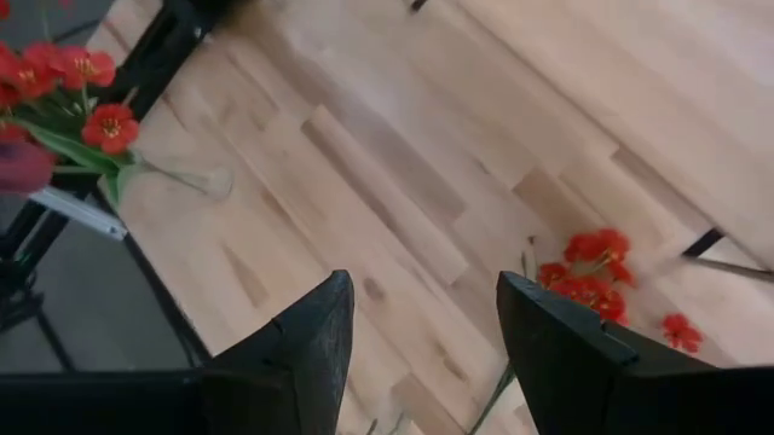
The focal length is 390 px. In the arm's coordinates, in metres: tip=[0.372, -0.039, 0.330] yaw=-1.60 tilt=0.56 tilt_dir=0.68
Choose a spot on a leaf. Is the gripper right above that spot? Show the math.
Leaf: at (68, 146)
Where the gripper would land: (523, 252)
Gap right in the image ≈ -0.332 m
Gap up in the image ≈ 0.086 m
Image right, in the arm's axes = (cos(yaw), sin(yaw)) = (cos(-1.60), sin(-1.60)) = (-0.029, -1.000)
Image up, in the arm's axes = (-sin(yaw), cos(yaw)) = (1.000, -0.029)
Move = gap right · image right + gap up · image up = -0.332 · (-0.029, -1.000) + 0.086 · (1.000, -0.029) = (0.096, 0.330) m
Target = tip + move = (0.372, -0.039) + (0.096, 0.330) = (0.468, 0.291) m
Length of the move = √(0.096² + 0.330²) = 0.344 m
Lined up (within 0.02 m)? 0.344 ≥ 0.02, so no
